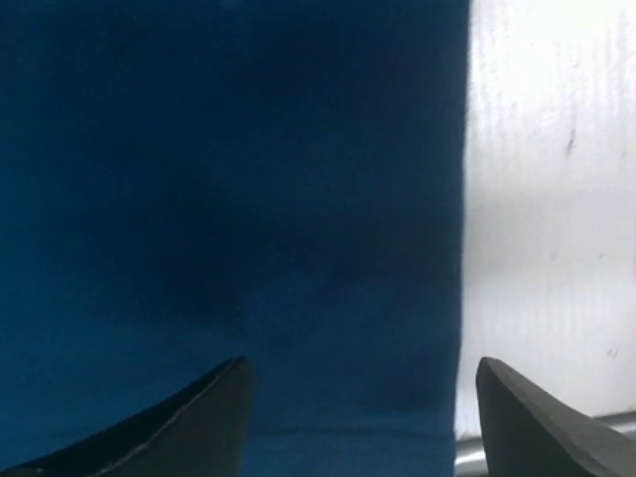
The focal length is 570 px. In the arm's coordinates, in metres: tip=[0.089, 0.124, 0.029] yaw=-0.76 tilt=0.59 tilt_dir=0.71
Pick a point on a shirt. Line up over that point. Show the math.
Shirt: at (191, 218)
Going straight down, the gripper lands at: (355, 351)
Offset right in the image ≈ -0.045 m
Offset up in the image ≈ 0.040 m
Image right, in the arm's axes = (cos(yaw), sin(yaw)) = (cos(-0.76), sin(-0.76)) = (0.725, -0.689)
Image up, in the arm's axes = (-sin(yaw), cos(yaw)) = (0.689, 0.725)
Move = offset right × image right + offset up × image up = -0.045 × (0.725, -0.689) + 0.040 × (0.689, 0.725) = (-0.005, 0.060) m
Goal = tip + move = (0.089, 0.124) + (-0.005, 0.060) = (0.084, 0.184) m
Length of the move = √((-0.005)² + 0.060²) = 0.060 m
Already lined up (within 0.02 m)? 0.060 ≥ 0.02, so no
